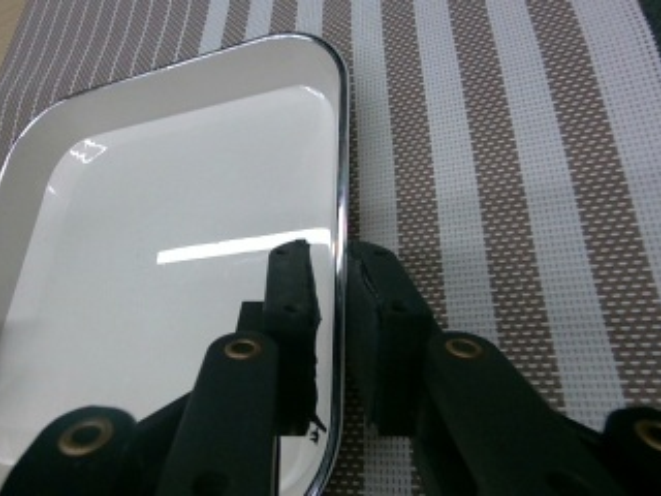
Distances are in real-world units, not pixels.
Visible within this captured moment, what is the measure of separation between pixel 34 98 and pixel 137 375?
0.586ft

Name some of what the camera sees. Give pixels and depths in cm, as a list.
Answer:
- placemat [521,156]: 13.0 cm

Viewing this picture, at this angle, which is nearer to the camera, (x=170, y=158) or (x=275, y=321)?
(x=275, y=321)

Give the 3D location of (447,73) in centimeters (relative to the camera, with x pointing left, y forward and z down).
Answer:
(-3.7, 14.9, -5.6)

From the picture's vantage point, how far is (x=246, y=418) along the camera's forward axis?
55mm

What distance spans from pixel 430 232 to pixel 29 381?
5.90 inches

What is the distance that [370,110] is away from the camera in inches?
6.00

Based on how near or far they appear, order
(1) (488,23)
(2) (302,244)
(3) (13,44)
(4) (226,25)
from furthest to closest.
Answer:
(3) (13,44)
(4) (226,25)
(1) (488,23)
(2) (302,244)

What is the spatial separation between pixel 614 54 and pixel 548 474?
127 millimetres

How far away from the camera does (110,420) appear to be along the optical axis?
0.176 feet

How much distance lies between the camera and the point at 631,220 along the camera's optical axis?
0.378 feet

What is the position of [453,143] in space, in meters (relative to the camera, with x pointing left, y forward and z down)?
(-0.036, 0.138, -0.031)

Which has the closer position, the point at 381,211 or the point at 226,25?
the point at 381,211

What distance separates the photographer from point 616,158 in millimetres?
122

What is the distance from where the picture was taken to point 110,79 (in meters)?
0.206

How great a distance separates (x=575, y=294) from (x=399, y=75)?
0.290 ft

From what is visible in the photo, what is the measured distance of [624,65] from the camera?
0.131m

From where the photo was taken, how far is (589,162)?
0.405 feet
